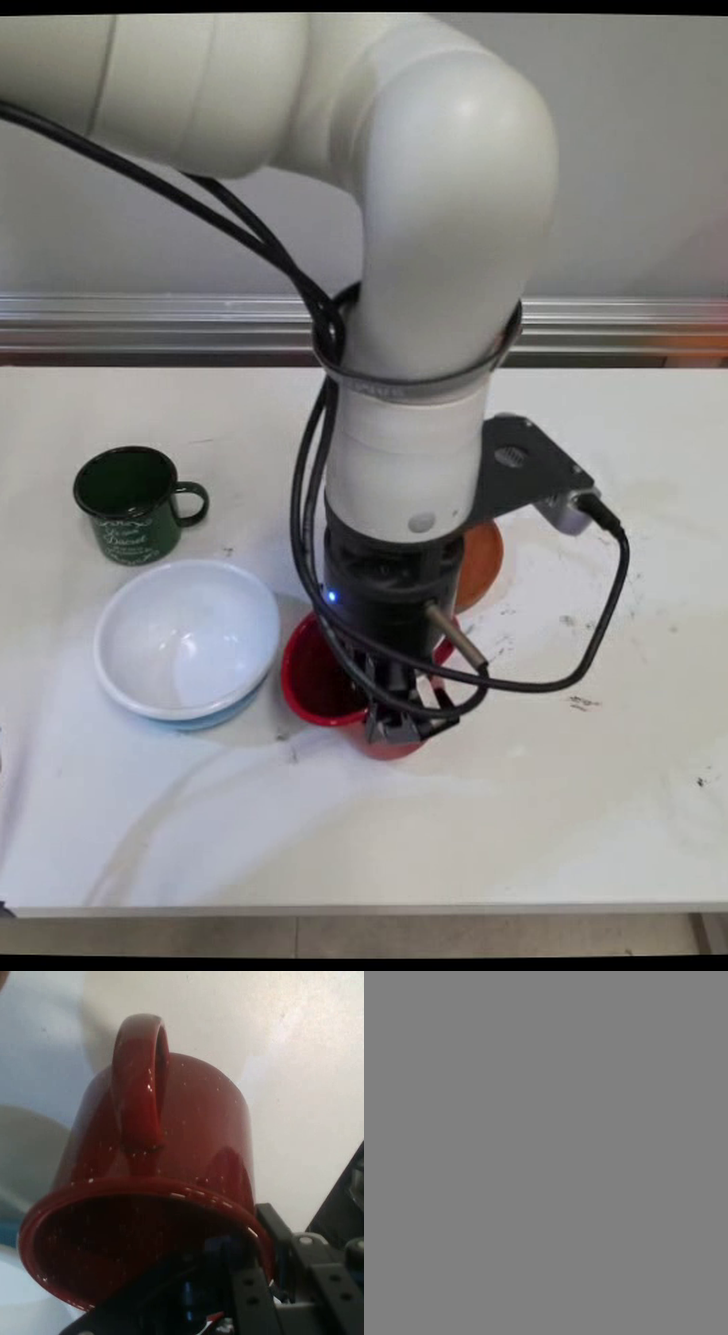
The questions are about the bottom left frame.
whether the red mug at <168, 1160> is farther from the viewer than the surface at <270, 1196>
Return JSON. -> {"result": false}
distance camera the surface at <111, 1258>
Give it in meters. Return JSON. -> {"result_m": 0.203}
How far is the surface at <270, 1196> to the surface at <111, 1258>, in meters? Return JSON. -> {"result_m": 0.145}
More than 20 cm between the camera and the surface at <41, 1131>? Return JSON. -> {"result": true}
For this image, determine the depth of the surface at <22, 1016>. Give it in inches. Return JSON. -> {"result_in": 10.0}
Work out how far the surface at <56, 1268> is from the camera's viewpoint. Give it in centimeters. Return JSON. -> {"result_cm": 17.9}
